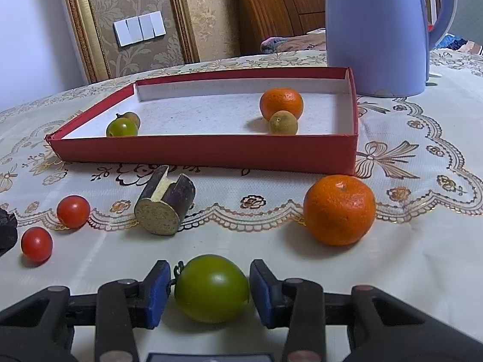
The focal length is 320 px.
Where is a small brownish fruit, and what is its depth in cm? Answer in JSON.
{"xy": [282, 122], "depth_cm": 27.7}
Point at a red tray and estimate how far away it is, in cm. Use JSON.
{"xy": [202, 156], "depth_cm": 27.2}
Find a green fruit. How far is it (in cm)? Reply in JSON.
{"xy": [212, 294], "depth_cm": 12.3}
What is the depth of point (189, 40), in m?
1.10
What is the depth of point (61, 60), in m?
0.97
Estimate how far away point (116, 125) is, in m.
0.33
